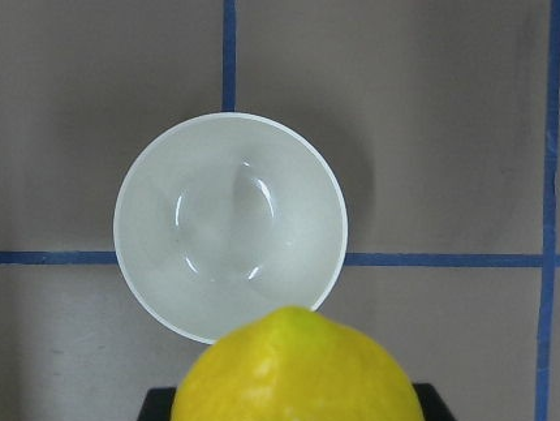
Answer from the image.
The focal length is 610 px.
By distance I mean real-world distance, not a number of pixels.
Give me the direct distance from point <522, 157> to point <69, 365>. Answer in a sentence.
Between point <522, 157> and point <69, 365>, the distance is 37.8 cm.
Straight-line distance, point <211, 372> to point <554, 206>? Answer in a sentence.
distance from point <211, 372> to point <554, 206> is roughly 39.1 cm
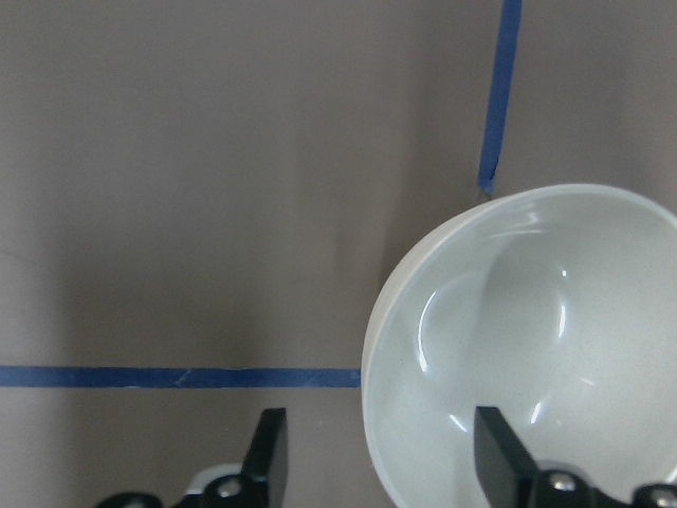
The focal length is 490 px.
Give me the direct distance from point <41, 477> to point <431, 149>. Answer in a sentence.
Between point <41, 477> and point <431, 149>, the distance is 24.3 cm.
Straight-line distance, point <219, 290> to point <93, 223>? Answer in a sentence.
distance from point <219, 290> to point <93, 223> is roughly 6.1 cm
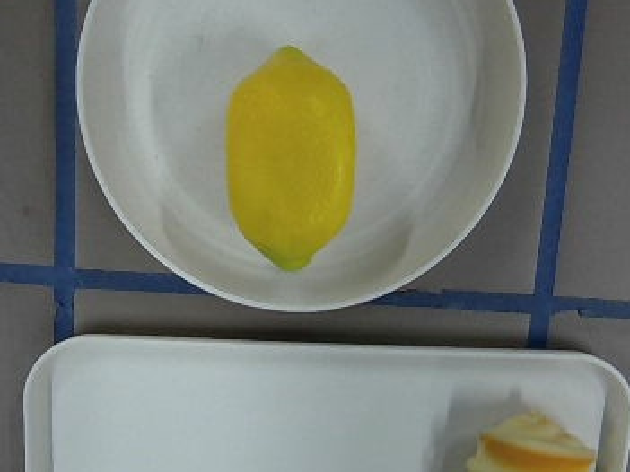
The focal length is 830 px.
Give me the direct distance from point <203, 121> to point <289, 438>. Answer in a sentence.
Between point <203, 121> and point <289, 438>, the distance is 16.6 cm.
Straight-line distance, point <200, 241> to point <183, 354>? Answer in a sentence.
distance from point <200, 241> to point <183, 354> is roughly 6.0 cm
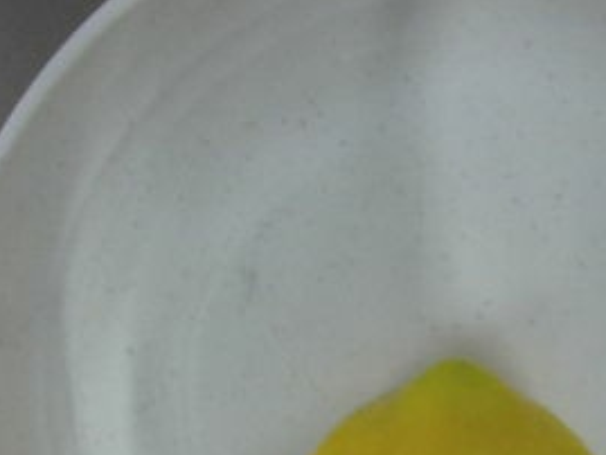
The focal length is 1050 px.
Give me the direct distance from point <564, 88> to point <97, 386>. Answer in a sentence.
Between point <564, 88> and point <97, 386>, the distance is 10.4 cm.
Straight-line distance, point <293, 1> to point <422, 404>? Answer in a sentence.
distance from point <293, 1> to point <422, 404> is roughly 7.0 cm
